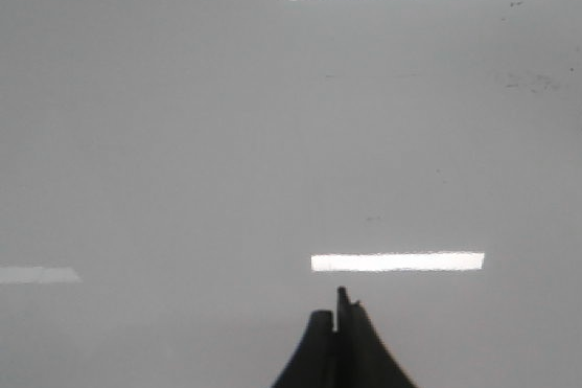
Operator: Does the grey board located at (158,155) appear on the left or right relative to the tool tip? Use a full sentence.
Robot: The side of the gripper that the grey board located at (158,155) is on is the left.
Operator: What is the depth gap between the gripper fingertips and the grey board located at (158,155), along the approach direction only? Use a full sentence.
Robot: Along where the gripper points, the separation between its tips and the grey board located at (158,155) is 24 cm.
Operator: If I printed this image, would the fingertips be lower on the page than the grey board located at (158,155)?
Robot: Yes.
